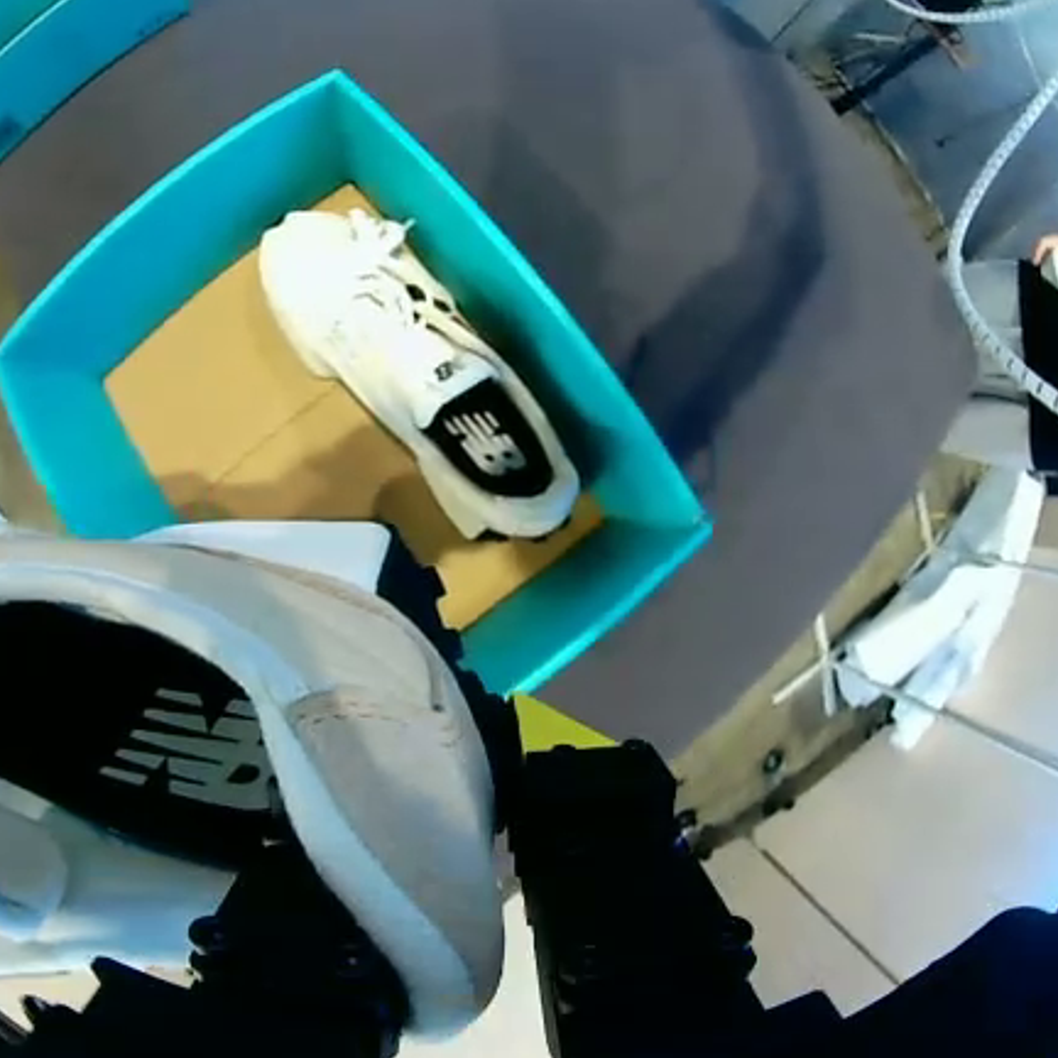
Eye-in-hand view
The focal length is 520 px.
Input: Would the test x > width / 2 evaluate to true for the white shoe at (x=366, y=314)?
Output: no
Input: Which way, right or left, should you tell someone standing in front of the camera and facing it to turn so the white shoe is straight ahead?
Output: right
